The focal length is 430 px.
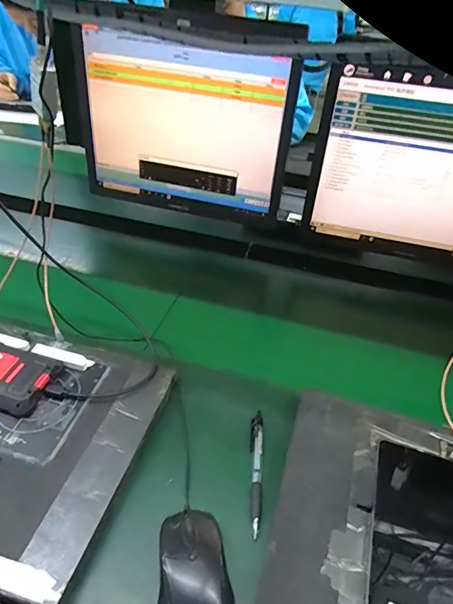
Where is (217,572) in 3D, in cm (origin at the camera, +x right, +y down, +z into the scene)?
(-0.8, 23.5, 37.5)

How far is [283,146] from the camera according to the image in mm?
690

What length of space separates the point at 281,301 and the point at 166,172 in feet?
1.077

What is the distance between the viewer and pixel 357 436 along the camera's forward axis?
47.0cm

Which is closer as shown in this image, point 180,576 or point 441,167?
point 180,576

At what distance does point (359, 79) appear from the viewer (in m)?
0.579

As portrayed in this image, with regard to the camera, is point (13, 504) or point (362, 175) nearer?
point (13, 504)

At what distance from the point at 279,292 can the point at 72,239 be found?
1.392 feet

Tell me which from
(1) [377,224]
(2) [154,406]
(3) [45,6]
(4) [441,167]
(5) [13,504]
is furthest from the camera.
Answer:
(1) [377,224]

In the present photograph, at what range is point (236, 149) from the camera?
27.86 inches

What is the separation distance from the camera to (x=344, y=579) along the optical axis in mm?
371

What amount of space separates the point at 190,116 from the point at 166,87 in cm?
5.6

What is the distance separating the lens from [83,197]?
99.7cm

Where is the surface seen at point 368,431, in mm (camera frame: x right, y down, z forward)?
(157, 143, 476)

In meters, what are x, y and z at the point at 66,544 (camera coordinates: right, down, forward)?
(-0.138, 0.208, 0.371)

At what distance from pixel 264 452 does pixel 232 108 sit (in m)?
0.504

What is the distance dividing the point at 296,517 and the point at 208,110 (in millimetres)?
576

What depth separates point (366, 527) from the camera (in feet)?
1.317

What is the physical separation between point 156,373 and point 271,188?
38.3 centimetres

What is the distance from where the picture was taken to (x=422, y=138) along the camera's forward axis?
628 mm

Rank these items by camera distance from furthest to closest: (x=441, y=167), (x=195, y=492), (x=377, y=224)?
(x=377, y=224)
(x=441, y=167)
(x=195, y=492)

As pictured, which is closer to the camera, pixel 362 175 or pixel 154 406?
pixel 154 406

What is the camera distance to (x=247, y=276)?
84.0cm
